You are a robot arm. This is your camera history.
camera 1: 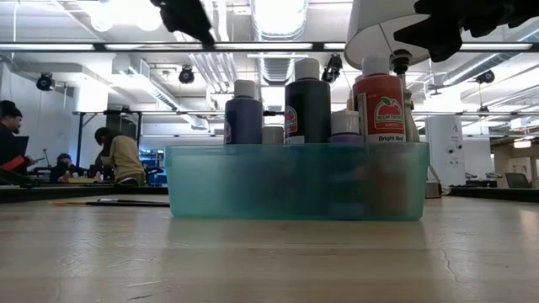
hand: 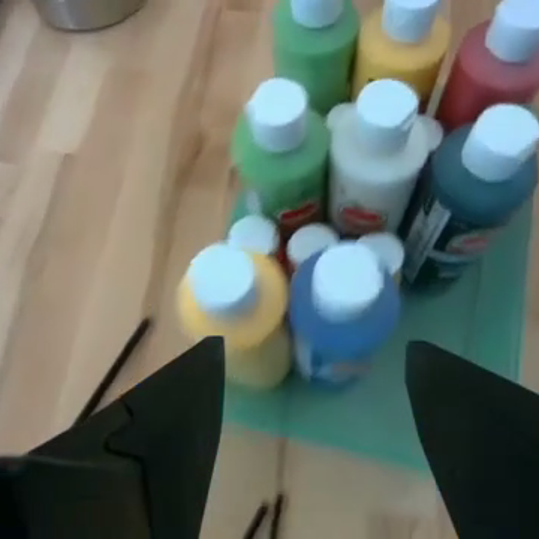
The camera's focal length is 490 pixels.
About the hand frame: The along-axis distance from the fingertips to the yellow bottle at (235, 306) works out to 8.1 centimetres.
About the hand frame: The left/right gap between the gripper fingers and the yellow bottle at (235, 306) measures 2.5 centimetres left.
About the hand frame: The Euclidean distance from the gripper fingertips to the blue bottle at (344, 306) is 7.9 centimetres.
